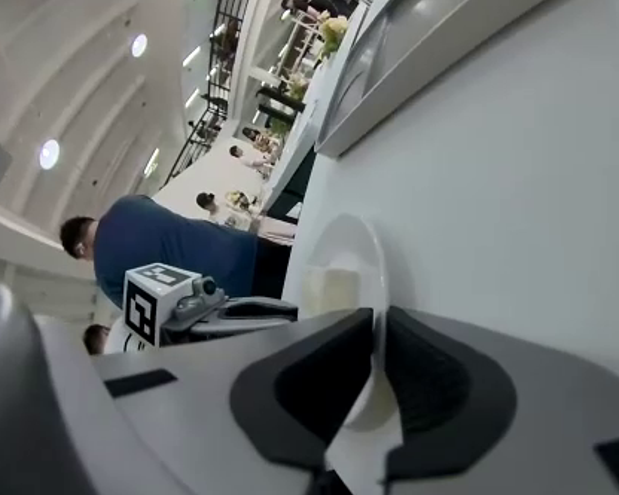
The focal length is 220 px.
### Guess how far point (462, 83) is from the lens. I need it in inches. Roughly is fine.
3 inches

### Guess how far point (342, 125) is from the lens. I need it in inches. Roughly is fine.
8 inches

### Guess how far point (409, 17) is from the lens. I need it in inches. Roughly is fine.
6 inches

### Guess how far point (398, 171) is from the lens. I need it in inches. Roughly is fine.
6 inches

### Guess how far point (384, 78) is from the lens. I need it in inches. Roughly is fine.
5 inches

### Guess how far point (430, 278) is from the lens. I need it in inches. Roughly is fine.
4 inches

